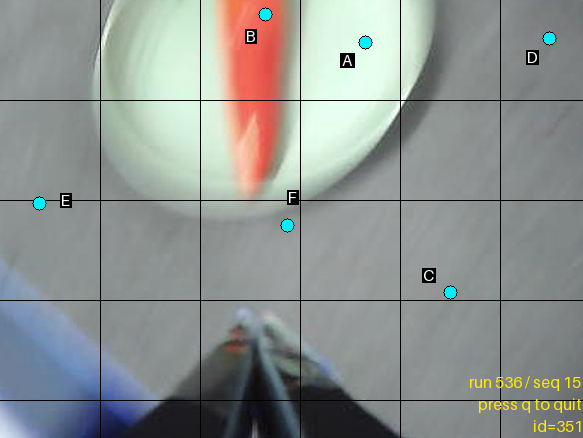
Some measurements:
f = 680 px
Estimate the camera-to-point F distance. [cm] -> about 38.4 cm
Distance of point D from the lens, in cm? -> about 40.0 cm
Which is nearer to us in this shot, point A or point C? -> point C
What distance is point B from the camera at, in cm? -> about 40.9 cm
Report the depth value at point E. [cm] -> about 41.2 cm
